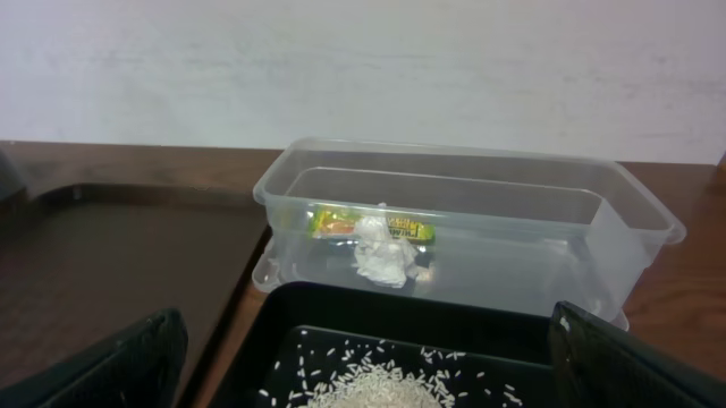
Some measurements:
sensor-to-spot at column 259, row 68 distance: 54.9 centimeters.
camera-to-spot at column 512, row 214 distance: 39.1 centimeters.
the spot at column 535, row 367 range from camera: 26.5 centimeters.
